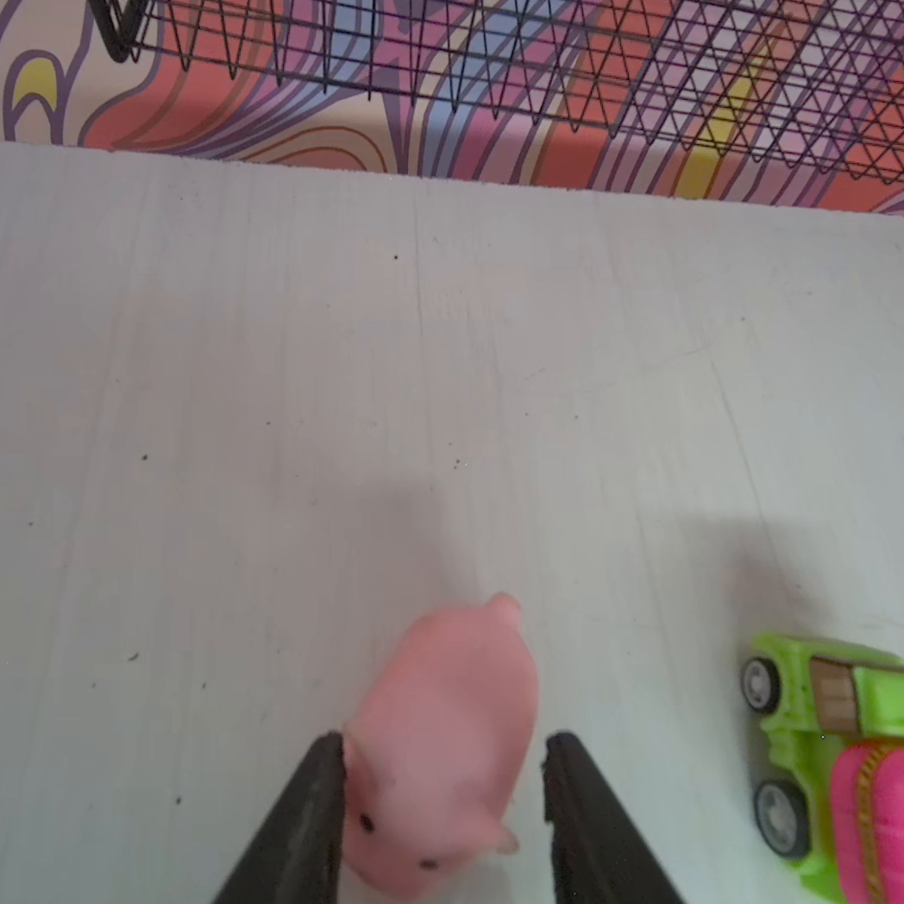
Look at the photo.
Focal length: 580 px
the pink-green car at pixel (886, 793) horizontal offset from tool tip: right 7.5 centimetres
